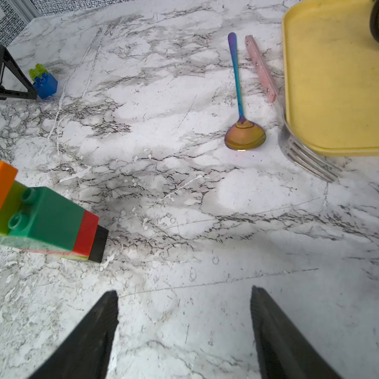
> Quick one: gripper-relative move to the spoon located at (244, 131), all three components?
A) left 6 cm, down 4 cm, forward 15 cm
B) left 6 cm, up 4 cm, forward 15 cm
C) right 6 cm, down 4 cm, forward 15 cm
D) right 6 cm, up 4 cm, forward 15 cm
D
> Quick one: gripper-relative move to the fork located at (309, 161), all three components?
A) left 11 cm, up 2 cm, forward 11 cm
B) left 11 cm, down 2 cm, forward 11 cm
C) right 11 cm, up 2 cm, forward 11 cm
D) right 11 cm, down 2 cm, forward 11 cm
C
